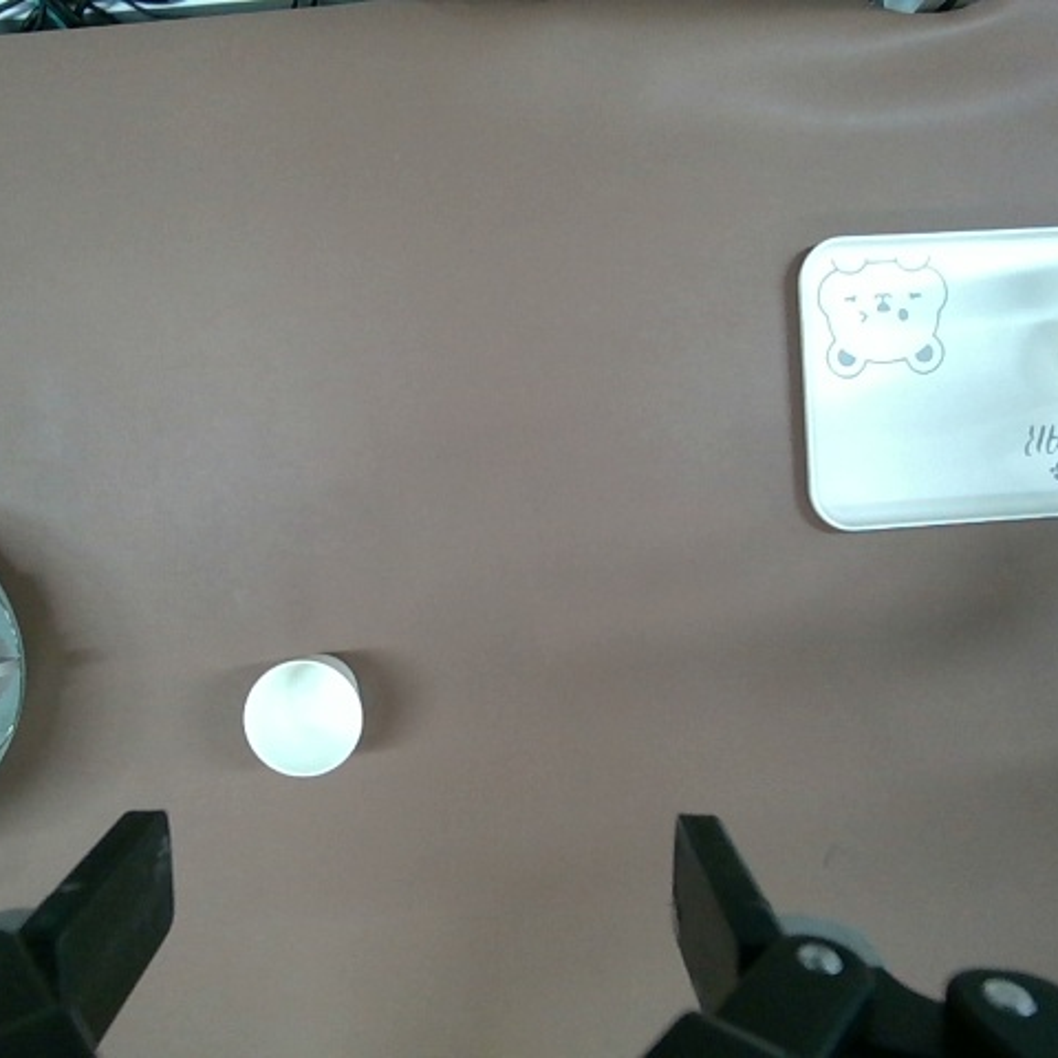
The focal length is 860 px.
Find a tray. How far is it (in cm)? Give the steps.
Pixel: (946, 417)
Endpoints: (984, 232), (998, 519)
Apparent span = sqrt((998 - 984)^2 + (519 - 232)^2) = 287 px
True span: about 22.1 cm
Depth = focal length * true span / apparent span = 860 * 22.1 / 287 = 66.2 cm
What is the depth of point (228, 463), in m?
0.630
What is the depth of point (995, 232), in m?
0.651
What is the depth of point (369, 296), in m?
0.631
